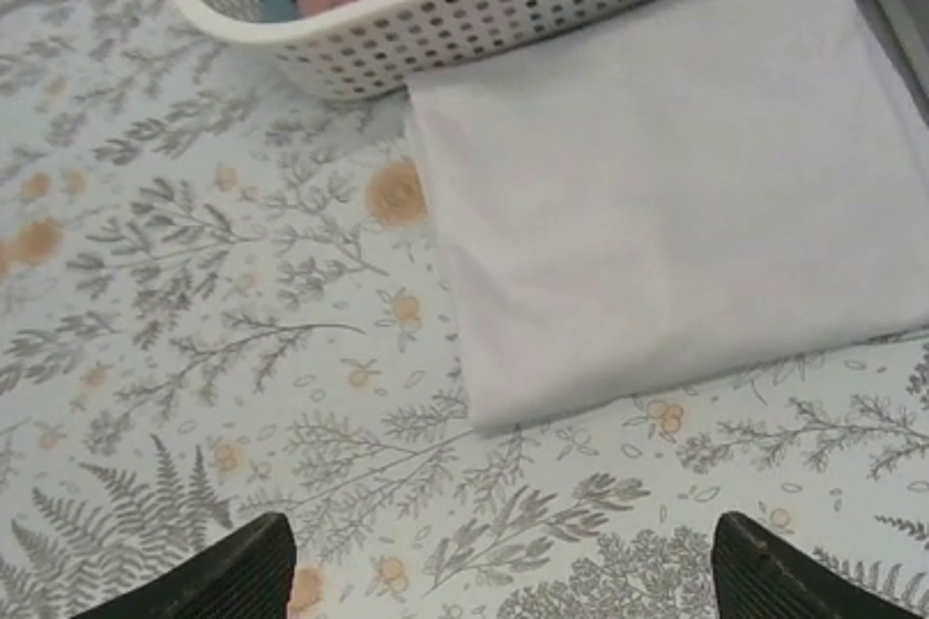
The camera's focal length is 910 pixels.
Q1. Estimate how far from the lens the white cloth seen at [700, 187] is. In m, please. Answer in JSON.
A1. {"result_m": 0.412}

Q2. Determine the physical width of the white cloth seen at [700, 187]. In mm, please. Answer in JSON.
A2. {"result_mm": 227}

